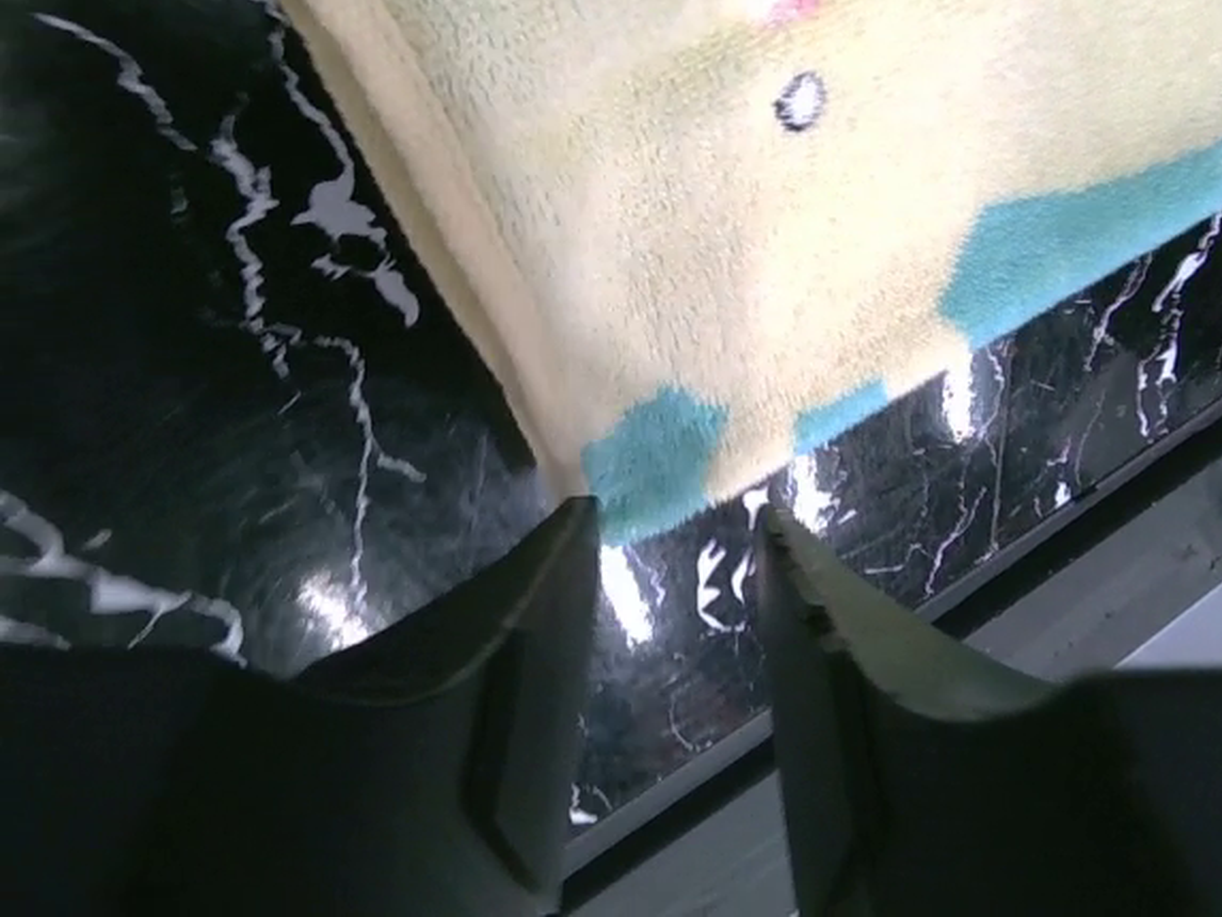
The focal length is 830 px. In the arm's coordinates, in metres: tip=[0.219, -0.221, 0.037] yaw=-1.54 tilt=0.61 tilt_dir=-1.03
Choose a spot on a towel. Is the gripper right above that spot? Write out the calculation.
Towel: pixel (728, 161)
Where the gripper would land: (667, 512)
Gap right in the picture ≈ 0.013 m
Gap up in the picture ≈ 0.062 m
Picture right, in the arm's axes = (cos(yaw), sin(yaw)) = (cos(-1.54), sin(-1.54)) = (0.031, -1.000)
Picture up, in the arm's axes = (-sin(yaw), cos(yaw)) = (1.000, 0.031)
Move = gap right · picture right + gap up · picture up = 0.013 · (0.031, -1.000) + 0.062 · (1.000, 0.031) = (0.062, -0.011) m
New position = tip + move = (0.219, -0.221) + (0.062, -0.011) = (0.281, -0.232) m
Length of the move = √(0.062² + (-0.011)²) = 0.063 m
Lined up (within 0.02 m)? 0.063 ≥ 0.02, so no
